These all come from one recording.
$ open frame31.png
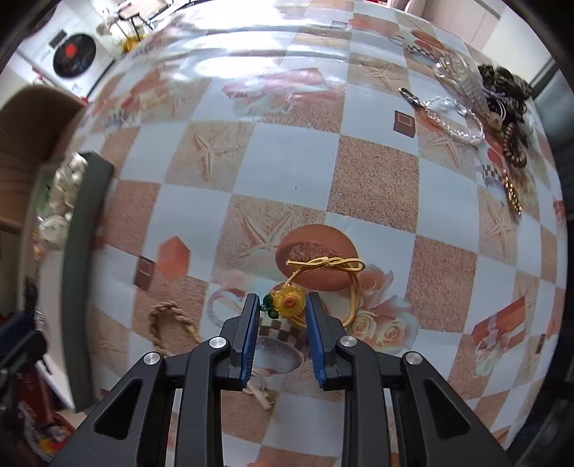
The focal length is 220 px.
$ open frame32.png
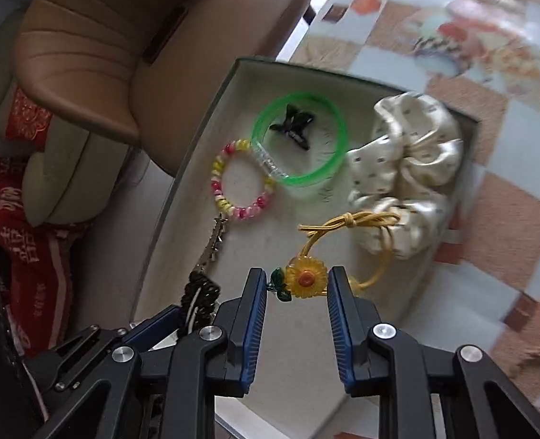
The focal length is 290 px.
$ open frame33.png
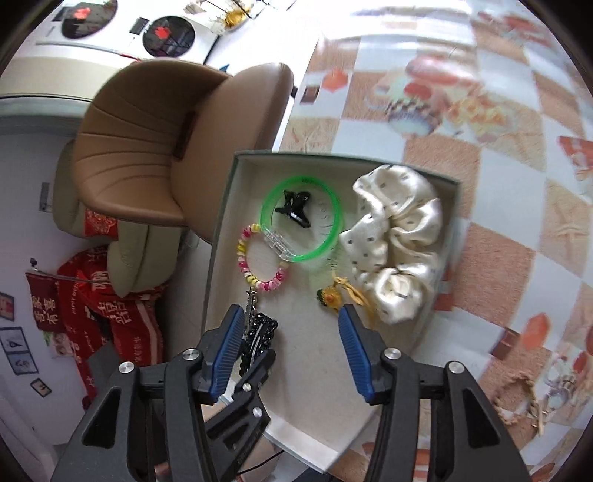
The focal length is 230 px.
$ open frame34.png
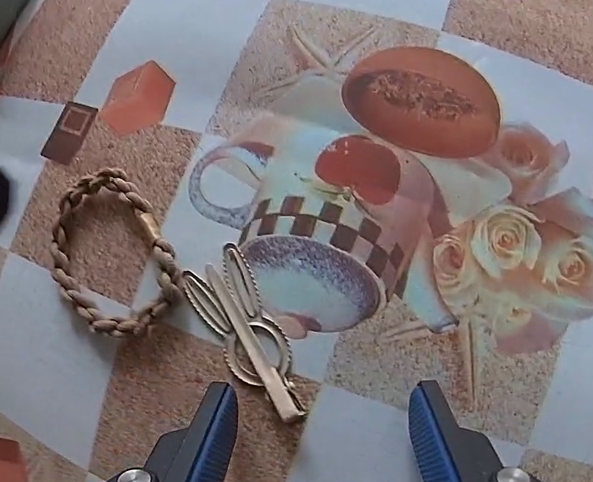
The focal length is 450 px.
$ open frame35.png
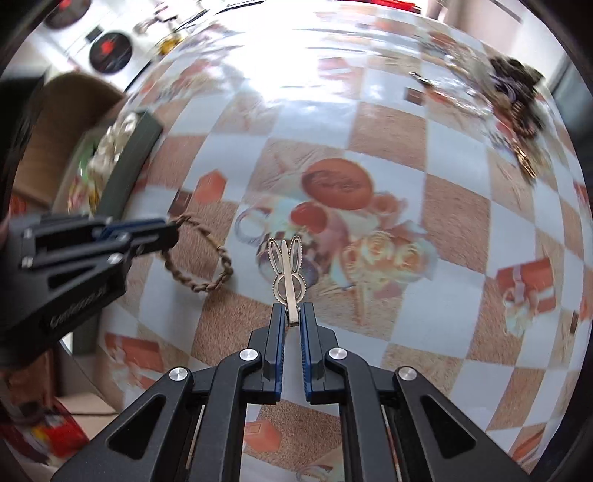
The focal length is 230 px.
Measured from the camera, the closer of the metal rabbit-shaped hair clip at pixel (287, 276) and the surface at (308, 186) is the metal rabbit-shaped hair clip at pixel (287, 276).
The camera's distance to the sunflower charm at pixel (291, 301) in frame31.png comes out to 12.1 cm.
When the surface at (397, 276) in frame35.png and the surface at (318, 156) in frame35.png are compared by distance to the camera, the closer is the surface at (397, 276) in frame35.png.
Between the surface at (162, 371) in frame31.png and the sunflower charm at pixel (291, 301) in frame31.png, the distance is 7.8 cm.
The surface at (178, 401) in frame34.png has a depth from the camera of 13.2 cm.
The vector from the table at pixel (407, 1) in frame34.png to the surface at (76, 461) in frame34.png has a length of 20.8 cm.
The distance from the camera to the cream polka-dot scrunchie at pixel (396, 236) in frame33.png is 13.5 cm.
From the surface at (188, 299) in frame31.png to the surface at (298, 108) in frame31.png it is 17.0 cm.
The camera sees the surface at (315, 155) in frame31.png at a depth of 14.8 cm.
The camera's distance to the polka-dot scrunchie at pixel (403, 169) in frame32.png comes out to 16.1 cm.
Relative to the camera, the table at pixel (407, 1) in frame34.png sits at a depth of 15.1 cm.
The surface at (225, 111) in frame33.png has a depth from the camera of 48.3 cm.
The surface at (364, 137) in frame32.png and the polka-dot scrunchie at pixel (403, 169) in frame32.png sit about 5.0 cm from each other.
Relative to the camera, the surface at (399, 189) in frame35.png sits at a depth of 14.8 cm.
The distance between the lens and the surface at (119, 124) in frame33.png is 50.8 cm.
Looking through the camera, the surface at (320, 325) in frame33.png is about 19.7 cm away.
